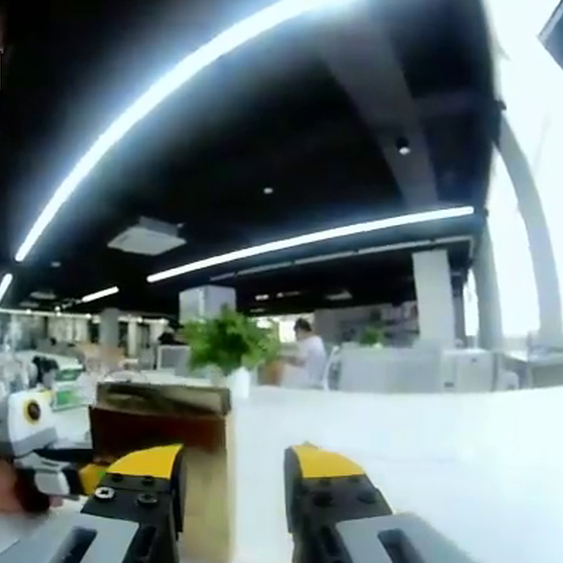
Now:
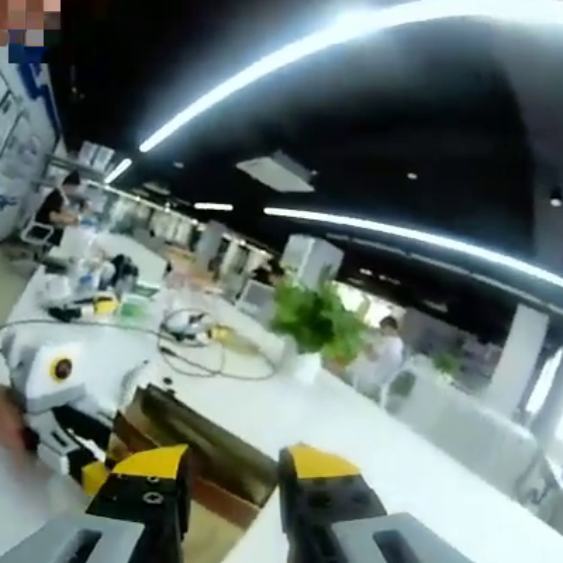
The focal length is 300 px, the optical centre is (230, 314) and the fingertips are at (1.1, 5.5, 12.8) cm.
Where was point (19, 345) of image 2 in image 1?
out of view
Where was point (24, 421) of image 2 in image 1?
[16, 466]
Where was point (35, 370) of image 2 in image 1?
[12, 414]
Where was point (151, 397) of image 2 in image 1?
[119, 385]
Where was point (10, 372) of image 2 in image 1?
out of view
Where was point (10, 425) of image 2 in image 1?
[4, 484]
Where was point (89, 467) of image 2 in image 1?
[85, 469]
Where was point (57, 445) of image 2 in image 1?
[50, 467]
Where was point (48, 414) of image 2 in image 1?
[33, 454]
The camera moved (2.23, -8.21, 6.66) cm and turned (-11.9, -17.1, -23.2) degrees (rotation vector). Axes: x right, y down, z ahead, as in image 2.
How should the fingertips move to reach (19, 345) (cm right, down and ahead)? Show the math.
Same point in image 1: out of view, so can't triangulate
Depth by eye ≈ 23.1 cm
Right of the camera ≈ -20.0 cm
Down from the camera ≈ 2.9 cm
From the fingertips = (right, down, depth) - fingertips = (-20.0, 2.9, 23.1) - (1.1, 5.5, 12.8) = (-21.1, -2.6, 10.3) cm
Would closing now pinch that exact spot? no
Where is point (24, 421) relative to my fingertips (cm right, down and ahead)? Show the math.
Same point in image 1: (16, 466)
Lens distortion: too large to triangulate
Depth by eye ≈ 22.0 cm
Right of the camera ≈ -19.4 cm
Down from the camera ≈ 10.1 cm
From the fingertips = (right, down, depth) - fingertips = (-19.4, 10.1, 22.0) - (1.1, 5.5, 12.8) = (-20.5, 4.6, 9.2) cm
Would closing now pinch that exact spot? no
